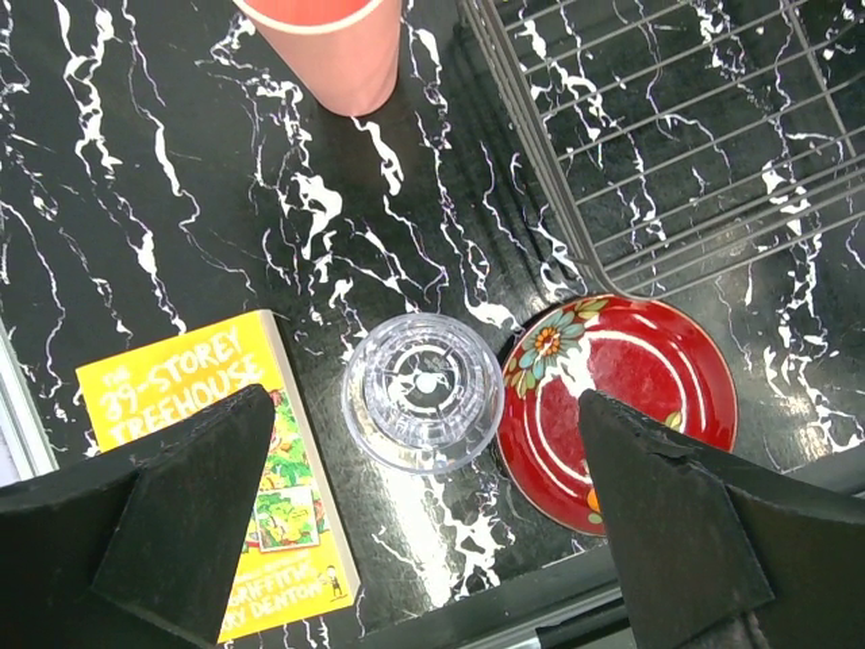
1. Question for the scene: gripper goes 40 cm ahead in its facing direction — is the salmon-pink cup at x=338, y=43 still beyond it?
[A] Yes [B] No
B
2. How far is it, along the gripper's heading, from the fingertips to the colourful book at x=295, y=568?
0.018 m
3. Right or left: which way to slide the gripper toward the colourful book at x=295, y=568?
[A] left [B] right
A
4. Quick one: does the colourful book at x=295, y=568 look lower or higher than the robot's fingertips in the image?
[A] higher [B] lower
B
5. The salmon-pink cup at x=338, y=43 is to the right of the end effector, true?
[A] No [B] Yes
A
